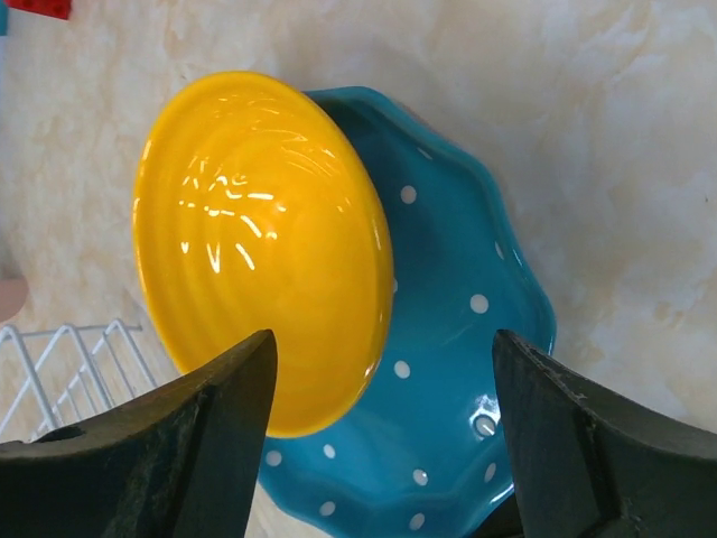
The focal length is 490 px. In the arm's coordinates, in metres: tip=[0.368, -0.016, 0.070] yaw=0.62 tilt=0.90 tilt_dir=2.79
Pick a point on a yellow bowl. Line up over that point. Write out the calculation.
Yellow bowl: at (263, 240)
Where the gripper would land: (385, 338)
Offset right in the image ≈ -0.079 m
Offset up in the image ≈ 0.023 m
Image right, in the arm's axes = (cos(yaw), sin(yaw)) = (cos(0.62), sin(0.62)) = (0.814, 0.581)
Image up, in the arm's axes = (-sin(yaw), cos(yaw)) = (-0.581, 0.814)
Move = offset right × image right + offset up × image up = -0.079 × (0.814, 0.581) + 0.023 × (-0.581, 0.814) = (-0.078, -0.027) m
New position = tip + move = (0.368, -0.016) + (-0.078, -0.027) = (0.290, -0.043) m
Length of the move = √((-0.078)² + (-0.027)²) = 0.083 m
Lined up before moving (within 0.02 m)? 0.083 ≥ 0.02, so no
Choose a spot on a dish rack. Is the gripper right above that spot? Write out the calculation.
Dish rack: at (126, 381)
Where the gripper would land: (385, 338)
Offset right in the image ≈ -0.260 m
Offset up in the image ≈ -0.091 m
Image right, in the arm's axes = (cos(yaw), sin(yaw)) = (cos(0.62), sin(0.62)) = (0.814, 0.581)
Image up, in the arm's axes = (-sin(yaw), cos(yaw)) = (-0.581, 0.814)
Move = offset right × image right + offset up × image up = -0.260 × (0.814, 0.581) + (-0.091) × (-0.581, 0.814) = (-0.159, -0.225) m
New position = tip + move = (0.368, -0.016) + (-0.159, -0.225) = (0.209, -0.241) m
Length of the move = √((-0.159)² + (-0.225)²) = 0.276 m
Lined up (within 0.02 m)? 0.276 ≥ 0.02, so no
